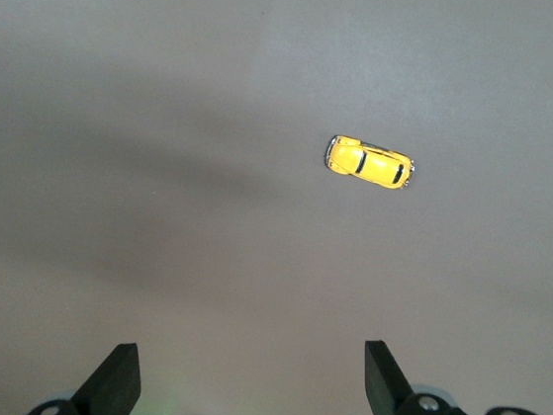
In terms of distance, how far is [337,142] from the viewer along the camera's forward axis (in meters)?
0.482

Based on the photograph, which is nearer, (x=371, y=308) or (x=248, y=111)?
(x=248, y=111)

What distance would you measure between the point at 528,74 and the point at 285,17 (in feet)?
0.989

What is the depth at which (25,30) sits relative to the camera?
477 millimetres

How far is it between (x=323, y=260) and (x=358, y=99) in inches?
8.90

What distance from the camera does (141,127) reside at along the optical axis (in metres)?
0.506

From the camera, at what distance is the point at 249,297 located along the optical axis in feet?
1.893

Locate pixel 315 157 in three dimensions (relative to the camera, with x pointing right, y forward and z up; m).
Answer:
(0.051, 0.506, 0.066)

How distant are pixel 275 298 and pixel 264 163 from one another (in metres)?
0.206

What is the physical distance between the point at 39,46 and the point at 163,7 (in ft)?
0.561

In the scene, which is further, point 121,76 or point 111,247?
point 111,247

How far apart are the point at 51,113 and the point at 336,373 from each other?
56.6cm

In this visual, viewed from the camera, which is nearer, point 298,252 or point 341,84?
point 341,84

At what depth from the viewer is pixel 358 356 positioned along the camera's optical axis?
1.960 feet

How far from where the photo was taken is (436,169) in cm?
50.0

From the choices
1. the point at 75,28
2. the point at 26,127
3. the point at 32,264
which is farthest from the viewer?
the point at 32,264

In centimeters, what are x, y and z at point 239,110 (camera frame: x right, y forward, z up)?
(-4.7, 49.1, 12.5)

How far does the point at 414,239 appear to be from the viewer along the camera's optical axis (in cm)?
53.2

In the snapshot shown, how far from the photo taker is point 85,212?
55.0 centimetres

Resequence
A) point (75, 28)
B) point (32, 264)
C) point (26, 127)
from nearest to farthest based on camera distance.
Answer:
point (75, 28) < point (26, 127) < point (32, 264)

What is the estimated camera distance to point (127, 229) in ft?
1.816

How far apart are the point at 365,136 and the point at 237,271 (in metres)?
0.262

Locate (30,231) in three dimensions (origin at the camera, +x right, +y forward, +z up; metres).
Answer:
(-0.365, 0.564, -0.036)
